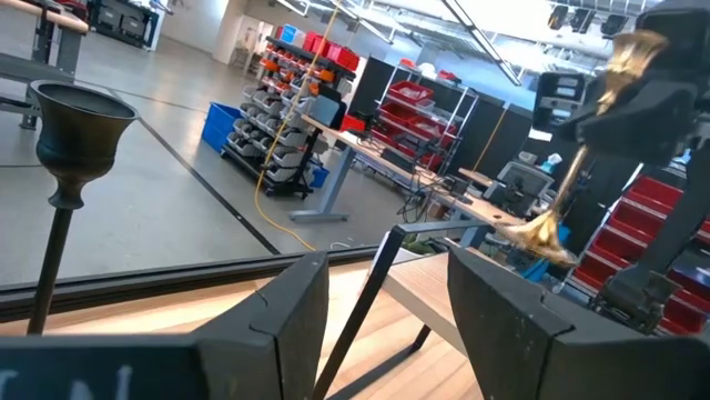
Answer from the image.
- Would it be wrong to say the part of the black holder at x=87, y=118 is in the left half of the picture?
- No
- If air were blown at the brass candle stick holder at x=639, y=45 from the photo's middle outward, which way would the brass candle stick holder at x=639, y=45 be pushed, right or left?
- Right
